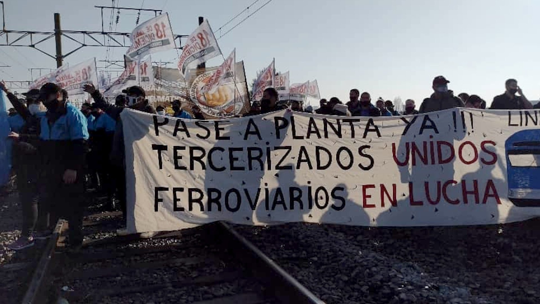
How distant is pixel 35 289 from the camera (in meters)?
3.84

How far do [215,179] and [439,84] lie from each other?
10.8ft

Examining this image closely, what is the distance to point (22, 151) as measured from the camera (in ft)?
19.3

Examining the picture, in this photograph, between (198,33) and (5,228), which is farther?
(198,33)

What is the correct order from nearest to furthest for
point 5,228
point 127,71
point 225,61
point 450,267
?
point 450,267 < point 5,228 < point 225,61 < point 127,71

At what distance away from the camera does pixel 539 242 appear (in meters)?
5.40

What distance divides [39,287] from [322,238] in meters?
3.02

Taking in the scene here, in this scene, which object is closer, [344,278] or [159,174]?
[344,278]

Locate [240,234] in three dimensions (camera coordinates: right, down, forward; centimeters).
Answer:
(-37, 104, 602)

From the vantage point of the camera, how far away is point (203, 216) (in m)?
5.19

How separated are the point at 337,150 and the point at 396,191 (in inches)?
32.3

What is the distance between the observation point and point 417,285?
401cm

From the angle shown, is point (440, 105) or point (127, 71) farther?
point (127, 71)

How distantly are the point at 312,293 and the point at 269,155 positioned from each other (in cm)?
207

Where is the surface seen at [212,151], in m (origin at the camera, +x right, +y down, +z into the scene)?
(-0.64, 0.00, 5.32)

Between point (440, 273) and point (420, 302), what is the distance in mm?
972

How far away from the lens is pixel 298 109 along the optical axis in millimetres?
10953

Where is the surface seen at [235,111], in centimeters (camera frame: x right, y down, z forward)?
(-88, -104, 1238)

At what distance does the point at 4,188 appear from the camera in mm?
9648

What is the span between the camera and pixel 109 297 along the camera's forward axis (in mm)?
4004

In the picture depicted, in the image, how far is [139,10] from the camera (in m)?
23.6

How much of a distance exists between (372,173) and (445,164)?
87 cm

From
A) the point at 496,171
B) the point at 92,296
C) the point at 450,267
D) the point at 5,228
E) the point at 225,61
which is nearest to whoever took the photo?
the point at 92,296
